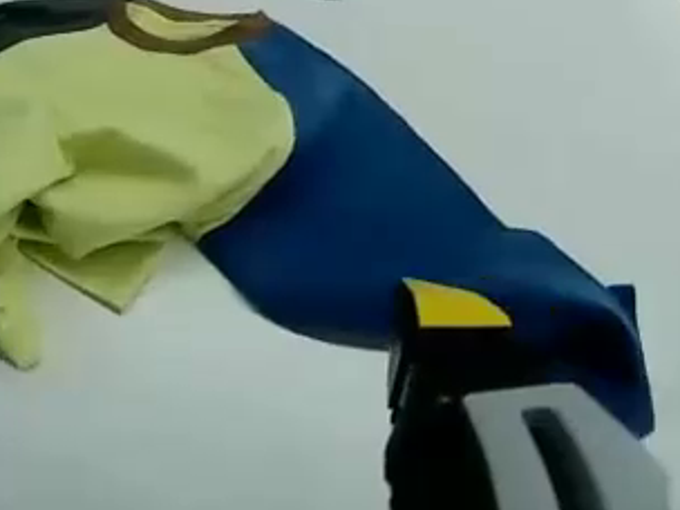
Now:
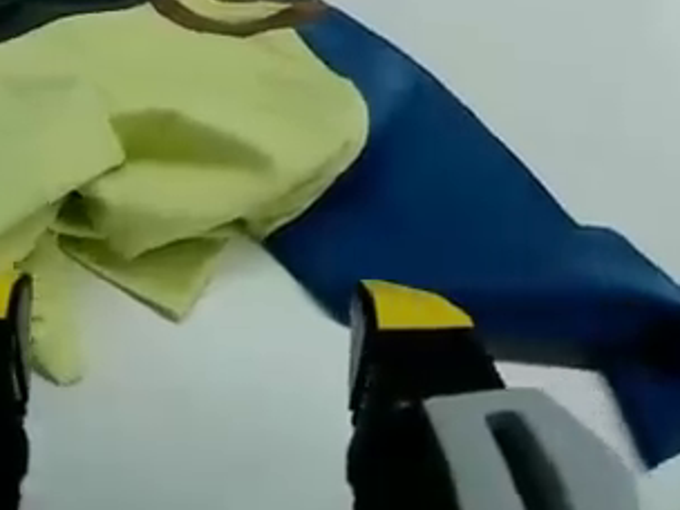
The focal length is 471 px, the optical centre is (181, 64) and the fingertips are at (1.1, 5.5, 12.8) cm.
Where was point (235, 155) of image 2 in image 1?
[169, 166]
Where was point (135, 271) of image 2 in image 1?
[84, 270]
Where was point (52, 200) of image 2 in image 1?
[9, 208]
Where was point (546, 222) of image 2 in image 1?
[474, 225]
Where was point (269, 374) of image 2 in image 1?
[203, 363]
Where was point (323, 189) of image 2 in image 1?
[250, 195]
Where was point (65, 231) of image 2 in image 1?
[24, 236]
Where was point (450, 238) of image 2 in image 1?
[374, 240]
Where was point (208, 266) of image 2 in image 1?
[148, 265]
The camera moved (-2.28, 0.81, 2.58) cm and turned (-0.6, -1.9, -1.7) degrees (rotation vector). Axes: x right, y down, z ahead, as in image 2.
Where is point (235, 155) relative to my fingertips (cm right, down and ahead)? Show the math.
In image 1: (169, 166)
Lens distortion: small
With the camera's turn undone = (169, 166) rotated by (0.6, 1.9, 1.7) degrees = (182, 161)
Shift in x = 182 − 235 = -53 px
Pixels from centre = 182 − 181 = 1 px
Depth = (focal length × move right − pixels from centre × move ahead) ÷ shift = (471 × (-2.28) − 1 × 2.58) ÷ (-53) = (-1073.88 − 2.58) ÷ (-53) = -1076.46 ÷ (-53) = 20.3 cm
Right of the camera = (x − centre x) × depth ÷ focal length = (235 − 181) × 20.3 ÷ 471 = 2.3 cm
Down from the camera = (y − centre y) × depth ÷ focal length = (155 − 64) × 20.3 ÷ 471 = 3.9 cm
Offset = (right, down, depth) − fingertips = (2.3, 3.9, 20.3) − (1.1, 5.5, 12.8) = (1.2, -1.6, 7.5) cm
Is that point where the fingertips would close? no
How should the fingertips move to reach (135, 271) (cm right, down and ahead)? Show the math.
In image 1: (84, 270)
Lens distortion: too large to triangulate
Depth by eye ≈ 18.6 cm
Right of the camera ≈ -2.0 cm
Down from the camera ≈ 8.8 cm
Offset = (right, down, depth) − fingertips = (-2.0, 8.8, 18.6) − (1.1, 5.5, 12.8) = (-3.1, 3.3, 5.8) cm
Is that point where the fingertips would close? no
